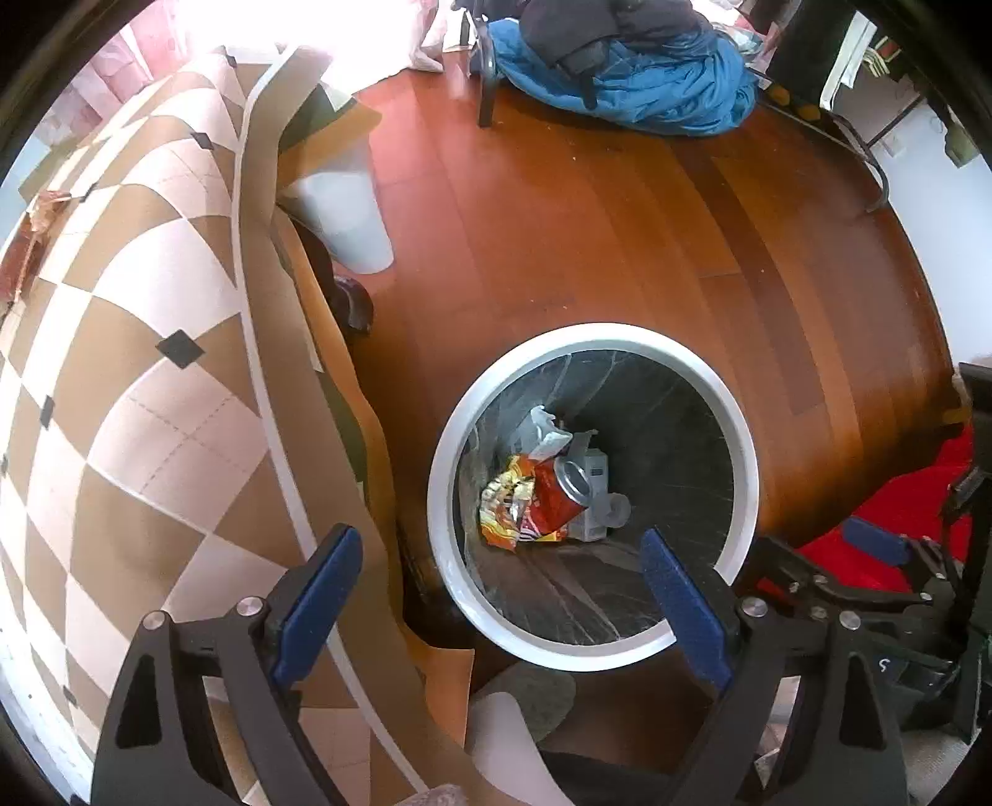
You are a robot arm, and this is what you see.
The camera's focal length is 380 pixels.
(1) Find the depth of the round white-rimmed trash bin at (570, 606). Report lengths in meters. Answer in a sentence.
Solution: Relative to the camera, the round white-rimmed trash bin at (570, 606) sits at a depth of 0.290 m.
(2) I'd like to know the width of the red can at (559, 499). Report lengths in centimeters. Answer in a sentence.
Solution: A gripper closing on the red can at (559, 499) needs an opening of about 5.8 cm.
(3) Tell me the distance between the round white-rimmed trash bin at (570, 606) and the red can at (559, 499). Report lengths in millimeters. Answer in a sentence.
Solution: The segment joining the round white-rimmed trash bin at (570, 606) and the red can at (559, 499) has a length of 121 mm.
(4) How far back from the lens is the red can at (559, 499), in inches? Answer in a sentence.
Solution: From the lens, the red can at (559, 499) is about 15.2 in away.
